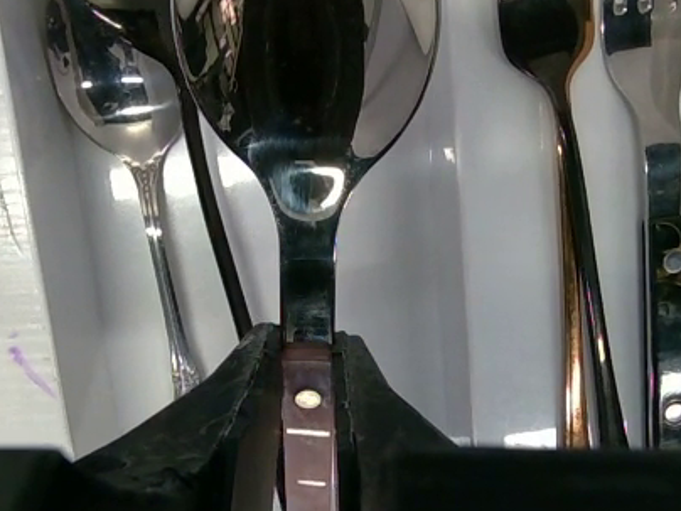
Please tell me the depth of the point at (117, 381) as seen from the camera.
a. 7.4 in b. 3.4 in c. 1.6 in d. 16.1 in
a
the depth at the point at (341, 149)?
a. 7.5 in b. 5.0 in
b
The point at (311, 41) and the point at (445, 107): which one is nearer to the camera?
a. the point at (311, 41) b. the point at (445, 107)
a
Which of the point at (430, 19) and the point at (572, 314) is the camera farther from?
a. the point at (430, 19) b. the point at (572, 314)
b
